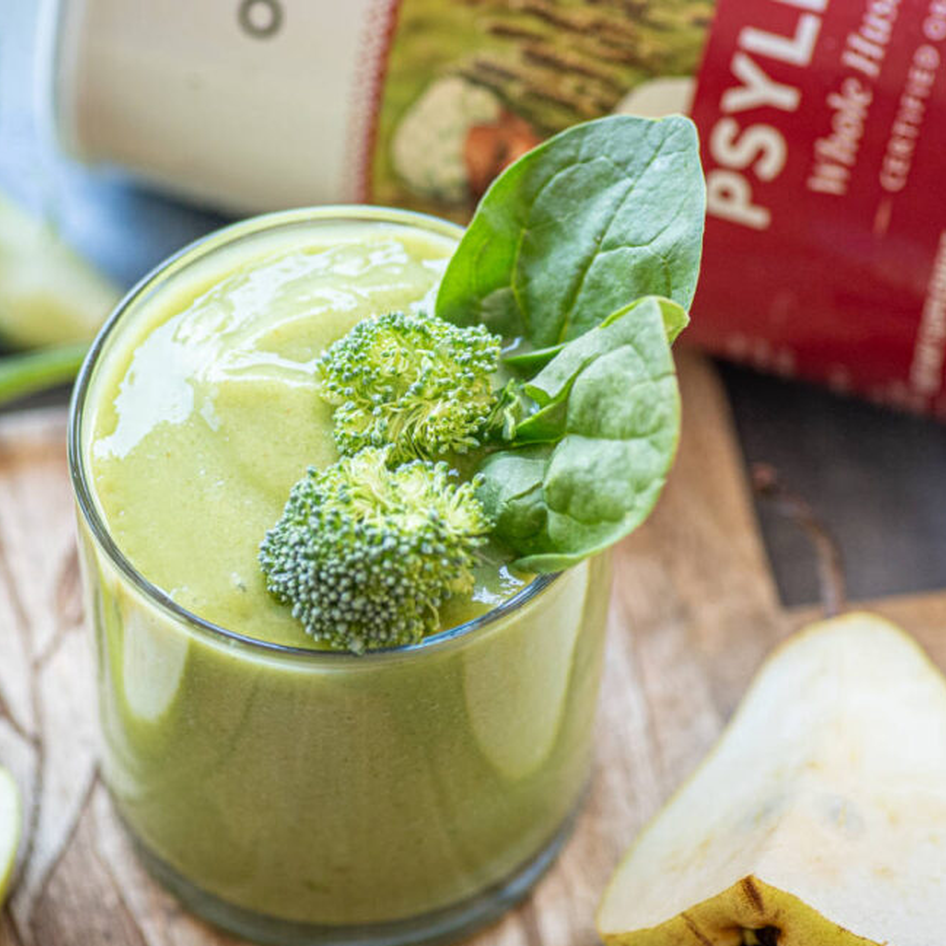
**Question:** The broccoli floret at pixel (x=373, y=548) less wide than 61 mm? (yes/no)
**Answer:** yes

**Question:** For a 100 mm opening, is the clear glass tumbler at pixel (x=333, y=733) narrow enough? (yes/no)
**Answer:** yes

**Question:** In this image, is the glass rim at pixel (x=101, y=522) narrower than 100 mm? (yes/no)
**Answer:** yes

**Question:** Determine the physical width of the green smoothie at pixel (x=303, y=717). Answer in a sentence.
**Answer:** A grasp on the green smoothie at pixel (x=303, y=717) requires a jaw opening of about 80 mm.

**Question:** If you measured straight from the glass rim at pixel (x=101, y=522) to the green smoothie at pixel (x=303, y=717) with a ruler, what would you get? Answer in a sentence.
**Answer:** The distance of the glass rim at pixel (x=101, y=522) from the green smoothie at pixel (x=303, y=717) is about 42 mm.

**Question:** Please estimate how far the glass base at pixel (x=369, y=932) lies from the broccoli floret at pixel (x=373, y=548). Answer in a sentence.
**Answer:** Going straight from the glass base at pixel (x=369, y=932) to the broccoli floret at pixel (x=373, y=548) covers 99 mm.

